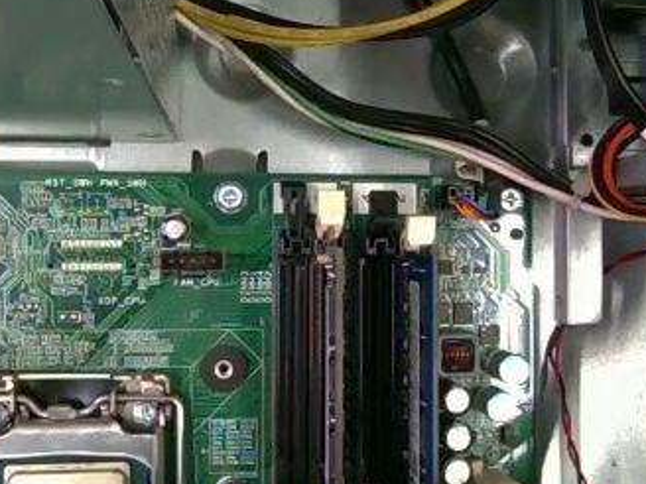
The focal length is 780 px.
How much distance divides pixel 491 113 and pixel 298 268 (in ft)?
0.228

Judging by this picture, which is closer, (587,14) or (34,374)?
(587,14)

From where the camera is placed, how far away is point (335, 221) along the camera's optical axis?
188 mm

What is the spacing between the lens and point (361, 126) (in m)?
0.197

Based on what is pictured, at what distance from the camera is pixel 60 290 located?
7.54 inches

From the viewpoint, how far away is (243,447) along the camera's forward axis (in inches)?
7.73

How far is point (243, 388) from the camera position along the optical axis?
19.6 cm

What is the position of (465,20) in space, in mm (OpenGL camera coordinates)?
(30, 47, -164)

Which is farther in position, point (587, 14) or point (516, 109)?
point (516, 109)

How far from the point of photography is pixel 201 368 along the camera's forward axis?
195 millimetres

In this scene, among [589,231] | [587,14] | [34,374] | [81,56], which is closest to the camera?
[81,56]

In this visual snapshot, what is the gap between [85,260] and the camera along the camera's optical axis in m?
0.192

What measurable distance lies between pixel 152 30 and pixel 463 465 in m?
0.126

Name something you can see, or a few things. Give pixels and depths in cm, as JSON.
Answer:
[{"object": "green motherboard", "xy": [99, 260], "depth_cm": 19.3}]

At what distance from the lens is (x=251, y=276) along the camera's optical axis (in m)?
0.197

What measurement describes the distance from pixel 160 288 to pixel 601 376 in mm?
126

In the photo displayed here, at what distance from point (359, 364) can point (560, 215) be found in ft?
0.229

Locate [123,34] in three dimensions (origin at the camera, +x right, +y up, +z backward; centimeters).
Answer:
(-2.6, 2.7, -10.0)
